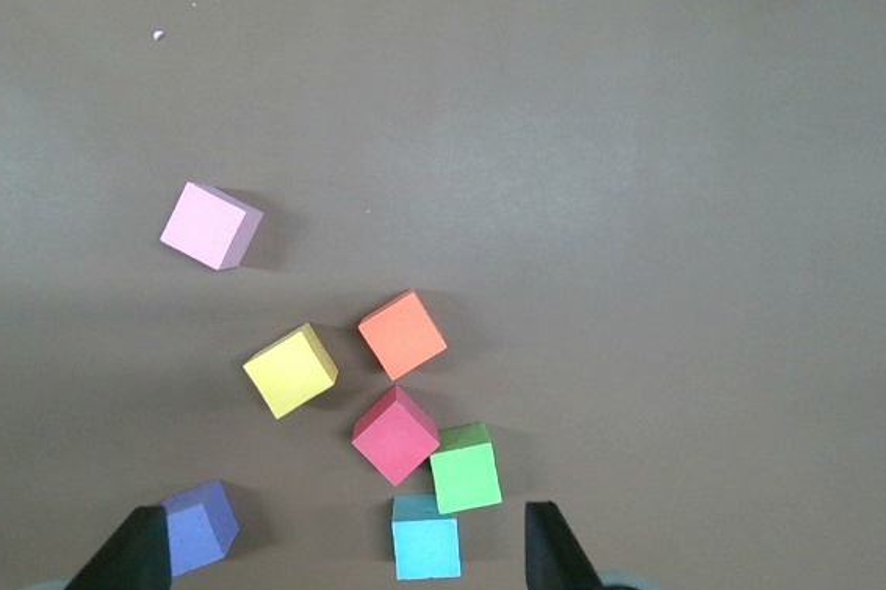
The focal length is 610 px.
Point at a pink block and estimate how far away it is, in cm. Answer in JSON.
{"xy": [213, 226], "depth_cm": 54.1}
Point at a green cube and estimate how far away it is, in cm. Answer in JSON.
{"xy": [464, 464], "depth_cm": 56.2}
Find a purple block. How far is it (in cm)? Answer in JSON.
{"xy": [202, 523], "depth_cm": 57.3}
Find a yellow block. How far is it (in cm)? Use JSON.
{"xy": [293, 370], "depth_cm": 55.6}
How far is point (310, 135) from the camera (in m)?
0.59
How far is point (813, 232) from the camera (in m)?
0.58
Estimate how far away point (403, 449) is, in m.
0.56
